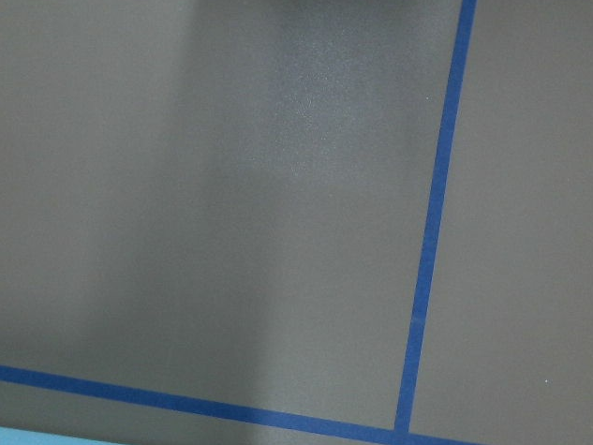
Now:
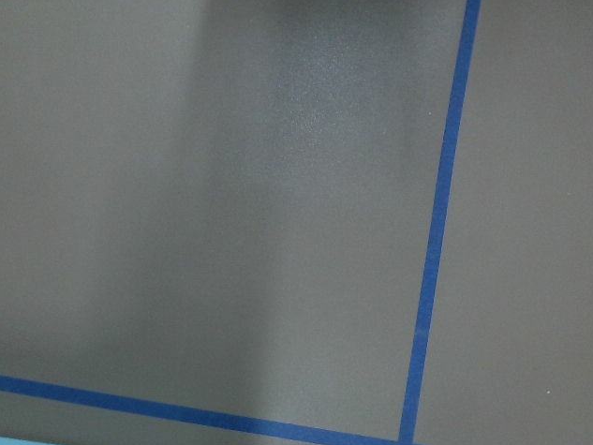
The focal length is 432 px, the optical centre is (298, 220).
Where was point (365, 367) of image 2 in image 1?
[361, 356]
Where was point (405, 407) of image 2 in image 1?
[401, 395]
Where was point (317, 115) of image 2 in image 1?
[312, 100]
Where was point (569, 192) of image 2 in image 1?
[568, 178]
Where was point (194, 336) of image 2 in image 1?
[187, 324]
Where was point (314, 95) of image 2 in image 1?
[309, 79]
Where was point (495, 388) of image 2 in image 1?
[492, 376]
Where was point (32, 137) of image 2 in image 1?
[22, 122]
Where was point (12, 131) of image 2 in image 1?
[1, 116]
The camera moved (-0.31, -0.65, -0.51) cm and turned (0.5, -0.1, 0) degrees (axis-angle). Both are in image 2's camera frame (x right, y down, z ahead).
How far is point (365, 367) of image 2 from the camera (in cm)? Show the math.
In image 1: (361, 356)
Lens distortion: small
With the camera's turn undone = (361, 356) rotated by (-0.5, 0.1, 0) degrees = (362, 360)
Disparity in y = 360 - 367 = -7 px, too small to triangulate
Estimated depth ≈ 29.8 cm
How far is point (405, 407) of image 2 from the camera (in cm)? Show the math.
In image 1: (401, 395)
Lens distortion: small
With the camera's turn undone = (401, 395) rotated by (-0.5, 0.1, 0) degrees = (402, 399)
Disparity in y = 399 - 407 = -8 px, too small to triangulate
Estimated depth ≈ 29.6 cm
